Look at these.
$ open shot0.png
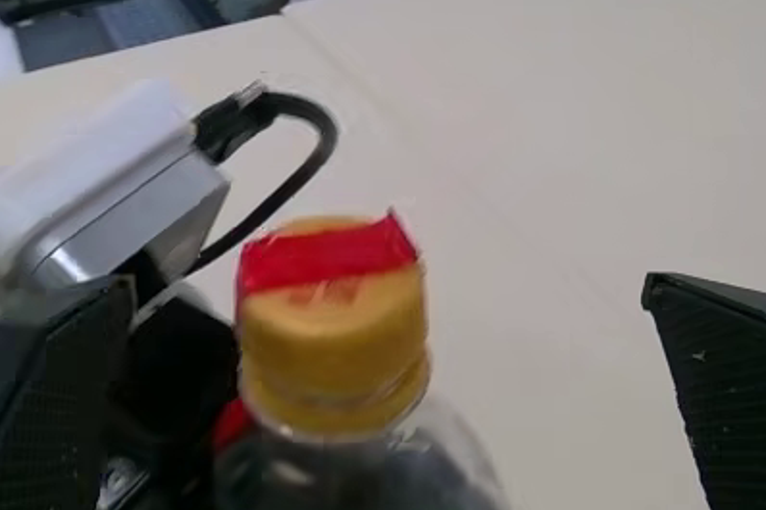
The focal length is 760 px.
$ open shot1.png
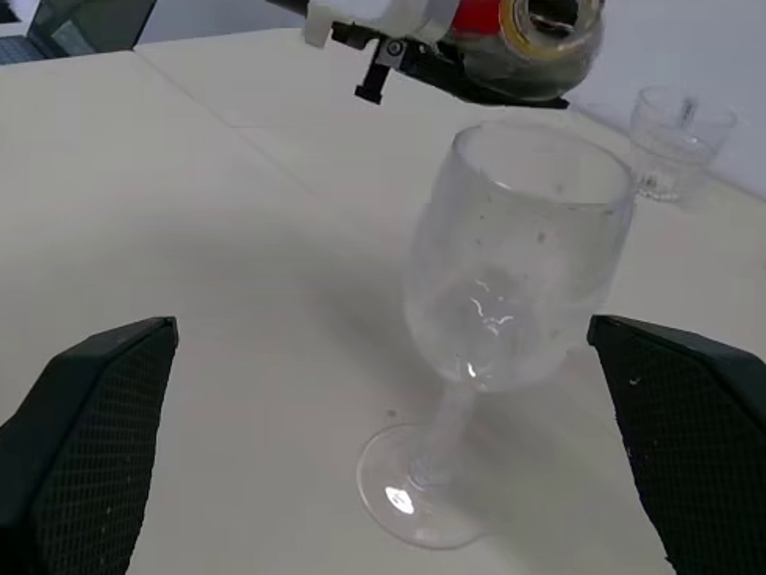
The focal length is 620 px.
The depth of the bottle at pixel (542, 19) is 20.4 cm.
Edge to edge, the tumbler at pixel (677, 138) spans 8.1 cm.
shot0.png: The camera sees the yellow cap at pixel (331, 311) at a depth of 10.6 cm.
